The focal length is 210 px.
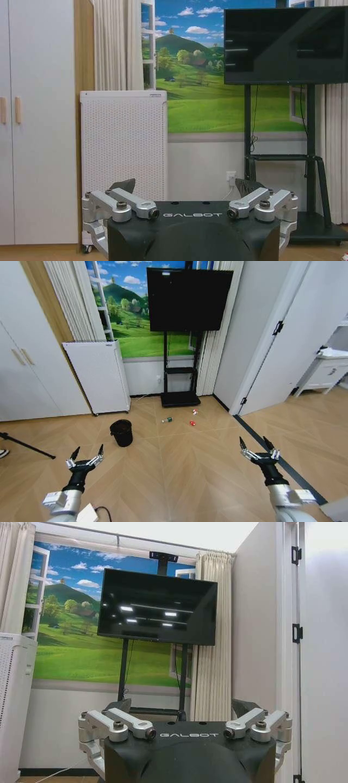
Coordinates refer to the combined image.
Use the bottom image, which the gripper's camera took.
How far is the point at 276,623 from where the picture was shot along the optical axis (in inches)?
53.93

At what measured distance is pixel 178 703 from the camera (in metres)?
1.923

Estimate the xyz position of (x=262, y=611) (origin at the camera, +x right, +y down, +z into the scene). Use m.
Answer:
(0.679, -0.323, 1.557)

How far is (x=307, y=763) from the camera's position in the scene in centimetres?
114.1

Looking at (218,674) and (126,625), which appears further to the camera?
(218,674)

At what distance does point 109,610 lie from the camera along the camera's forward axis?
65.77 inches

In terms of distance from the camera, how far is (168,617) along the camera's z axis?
5.683ft

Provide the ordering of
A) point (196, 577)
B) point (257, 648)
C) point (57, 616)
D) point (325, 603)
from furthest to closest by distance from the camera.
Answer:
point (196, 577) > point (57, 616) > point (257, 648) > point (325, 603)

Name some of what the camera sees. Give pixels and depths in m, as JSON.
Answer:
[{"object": "TV", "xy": [158, 606], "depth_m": 1.729}]

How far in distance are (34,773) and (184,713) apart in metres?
1.281

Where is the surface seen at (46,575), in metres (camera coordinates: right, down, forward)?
(-1.081, -0.695, 1.851)

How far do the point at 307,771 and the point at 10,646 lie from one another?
1878 millimetres

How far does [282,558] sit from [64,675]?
6.107 ft

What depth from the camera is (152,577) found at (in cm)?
174.2

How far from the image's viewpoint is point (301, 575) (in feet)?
4.305

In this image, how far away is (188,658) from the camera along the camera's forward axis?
6.476 ft

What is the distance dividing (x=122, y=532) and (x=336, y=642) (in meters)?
1.892
